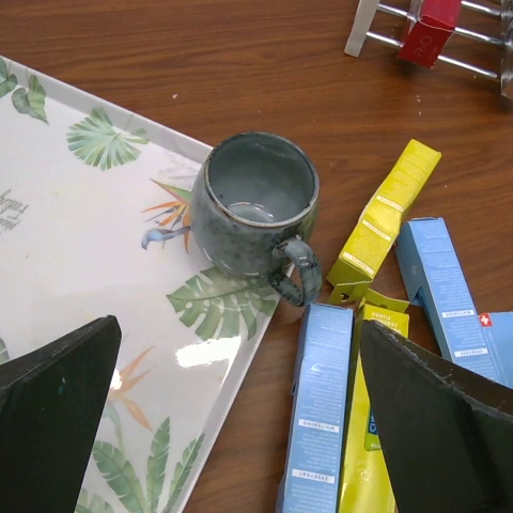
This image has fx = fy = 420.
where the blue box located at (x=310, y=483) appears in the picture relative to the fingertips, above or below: below
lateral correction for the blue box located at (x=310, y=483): right
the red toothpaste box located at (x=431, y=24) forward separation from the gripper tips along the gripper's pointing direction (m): 0.368
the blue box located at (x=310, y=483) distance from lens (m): 0.256
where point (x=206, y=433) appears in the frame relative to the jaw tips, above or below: below
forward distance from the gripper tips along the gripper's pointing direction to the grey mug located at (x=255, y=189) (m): 0.195
